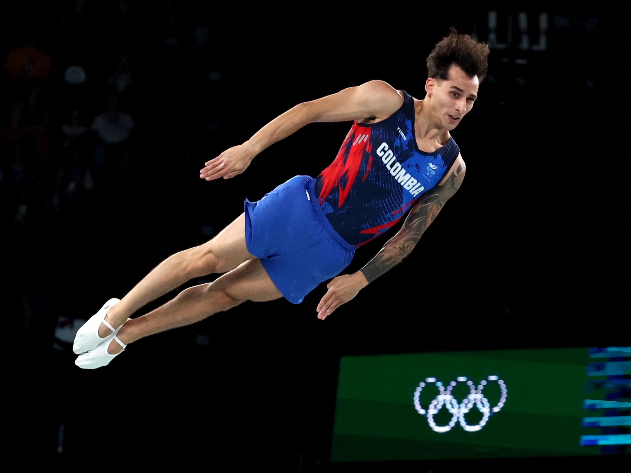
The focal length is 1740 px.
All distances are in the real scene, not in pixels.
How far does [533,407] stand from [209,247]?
14.0 feet

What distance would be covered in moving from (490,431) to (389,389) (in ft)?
2.43

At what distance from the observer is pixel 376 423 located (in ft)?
34.0

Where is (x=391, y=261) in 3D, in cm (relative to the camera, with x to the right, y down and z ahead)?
(32, 11, 734)

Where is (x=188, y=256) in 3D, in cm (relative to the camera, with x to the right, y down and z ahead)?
(-51, 8, 696)

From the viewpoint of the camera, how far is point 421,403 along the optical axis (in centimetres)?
1049

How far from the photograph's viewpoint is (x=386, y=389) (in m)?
10.3

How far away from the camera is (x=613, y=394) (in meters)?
11.0

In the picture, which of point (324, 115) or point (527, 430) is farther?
point (527, 430)

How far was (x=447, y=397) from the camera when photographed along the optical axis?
10.6 metres

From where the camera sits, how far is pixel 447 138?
7271 millimetres

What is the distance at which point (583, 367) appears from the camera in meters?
10.8

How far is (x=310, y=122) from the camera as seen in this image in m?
6.80

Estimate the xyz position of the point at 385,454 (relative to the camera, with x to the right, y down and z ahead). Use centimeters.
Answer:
(42, 131, 1045)

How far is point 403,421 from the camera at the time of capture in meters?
10.4

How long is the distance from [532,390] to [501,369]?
251 millimetres

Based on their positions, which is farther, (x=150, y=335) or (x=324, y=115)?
(x=150, y=335)

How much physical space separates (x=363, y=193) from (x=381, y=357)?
326cm

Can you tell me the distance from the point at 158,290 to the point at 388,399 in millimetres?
3625

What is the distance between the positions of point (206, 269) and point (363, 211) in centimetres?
73

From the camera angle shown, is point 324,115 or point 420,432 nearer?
point 324,115
